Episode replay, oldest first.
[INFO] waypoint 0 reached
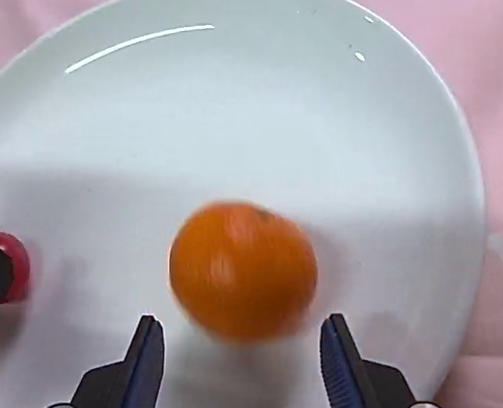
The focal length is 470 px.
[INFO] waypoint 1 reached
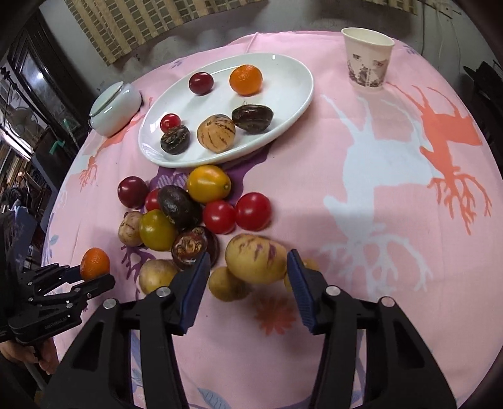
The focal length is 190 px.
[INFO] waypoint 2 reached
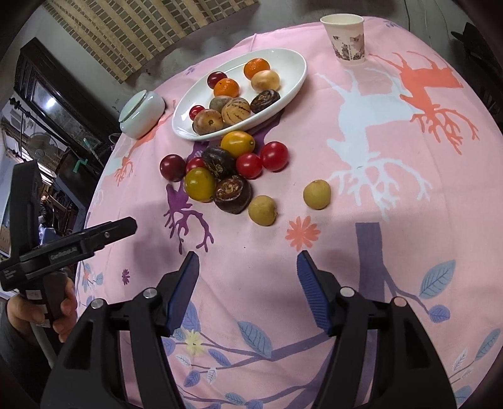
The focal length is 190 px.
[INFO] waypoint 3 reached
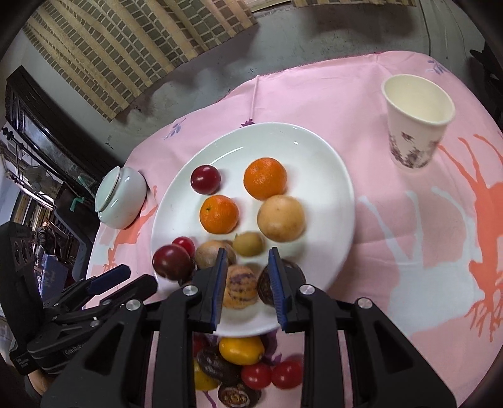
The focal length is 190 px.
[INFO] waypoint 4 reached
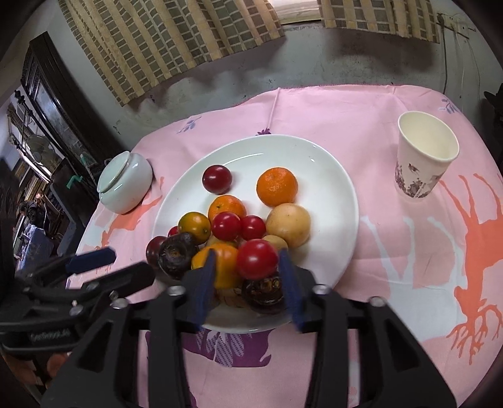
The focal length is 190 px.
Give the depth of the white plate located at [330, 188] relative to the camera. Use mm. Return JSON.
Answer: {"estimate_mm": 203}
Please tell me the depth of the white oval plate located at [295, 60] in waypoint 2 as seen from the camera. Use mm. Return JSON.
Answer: {"estimate_mm": 251}
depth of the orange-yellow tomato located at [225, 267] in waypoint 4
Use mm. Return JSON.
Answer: {"estimate_mm": 139}
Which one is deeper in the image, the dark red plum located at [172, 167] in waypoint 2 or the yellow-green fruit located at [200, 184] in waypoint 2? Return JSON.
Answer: {"estimate": "dark red plum"}
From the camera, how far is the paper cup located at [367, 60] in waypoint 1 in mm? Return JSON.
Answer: {"estimate_mm": 152}
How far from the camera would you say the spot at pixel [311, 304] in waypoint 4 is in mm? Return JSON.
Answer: {"estimate_mm": 70}
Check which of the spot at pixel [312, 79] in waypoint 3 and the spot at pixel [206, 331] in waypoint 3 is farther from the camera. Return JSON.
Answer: {"estimate": "spot at pixel [312, 79] in waypoint 3"}
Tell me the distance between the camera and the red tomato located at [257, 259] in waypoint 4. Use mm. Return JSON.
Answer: {"estimate_mm": 123}
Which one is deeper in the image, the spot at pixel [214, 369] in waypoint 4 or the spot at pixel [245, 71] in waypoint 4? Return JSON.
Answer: {"estimate": "spot at pixel [245, 71] in waypoint 4"}
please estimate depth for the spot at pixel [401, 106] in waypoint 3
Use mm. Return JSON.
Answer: {"estimate_mm": 123}
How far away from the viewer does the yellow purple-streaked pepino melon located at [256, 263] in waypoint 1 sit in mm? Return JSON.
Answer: {"estimate_mm": 117}
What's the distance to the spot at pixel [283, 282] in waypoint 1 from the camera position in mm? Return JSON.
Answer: {"estimate_mm": 144}
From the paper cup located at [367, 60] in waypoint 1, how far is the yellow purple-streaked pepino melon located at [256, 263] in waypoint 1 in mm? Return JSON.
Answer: {"estimate_mm": 257}
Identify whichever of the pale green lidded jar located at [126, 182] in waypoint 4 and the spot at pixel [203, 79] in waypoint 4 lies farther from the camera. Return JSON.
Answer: {"estimate": "spot at pixel [203, 79] in waypoint 4"}
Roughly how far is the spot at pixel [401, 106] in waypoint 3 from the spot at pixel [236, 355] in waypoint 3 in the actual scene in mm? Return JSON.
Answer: {"estimate_mm": 271}
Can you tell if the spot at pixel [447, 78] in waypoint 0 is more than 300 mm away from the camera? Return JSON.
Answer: {"estimate": false}
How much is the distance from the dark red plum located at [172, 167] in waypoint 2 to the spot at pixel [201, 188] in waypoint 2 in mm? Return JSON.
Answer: {"estimate_mm": 81}
